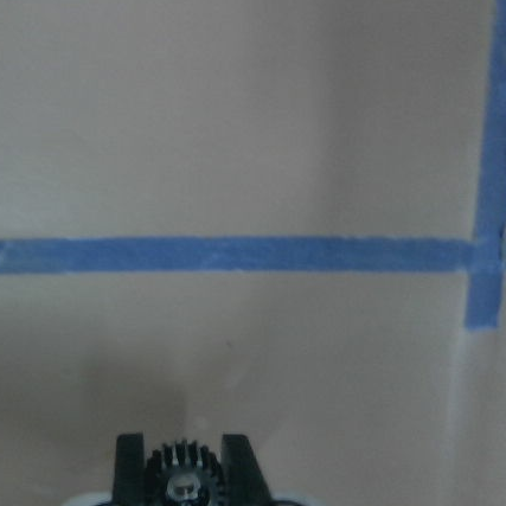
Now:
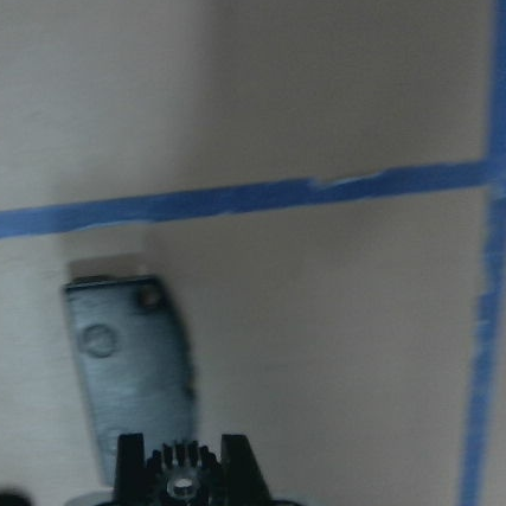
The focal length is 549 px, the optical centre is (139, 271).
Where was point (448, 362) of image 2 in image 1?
out of view
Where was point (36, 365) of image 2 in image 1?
out of view
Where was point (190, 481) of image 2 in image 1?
moved
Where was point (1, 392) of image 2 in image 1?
out of view
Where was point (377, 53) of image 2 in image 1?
out of view
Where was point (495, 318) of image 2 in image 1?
out of view
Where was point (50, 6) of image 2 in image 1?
out of view
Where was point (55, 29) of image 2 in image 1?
out of view
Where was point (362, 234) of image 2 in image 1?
out of view
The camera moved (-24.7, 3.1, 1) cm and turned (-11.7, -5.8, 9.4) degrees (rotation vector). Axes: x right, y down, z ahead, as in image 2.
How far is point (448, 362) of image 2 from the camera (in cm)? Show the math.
In image 1: out of view, so can't triangulate
Depth ≈ 20.4 cm
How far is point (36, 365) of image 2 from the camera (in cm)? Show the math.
In image 1: out of view, so can't triangulate
Depth ≈ 20.1 cm
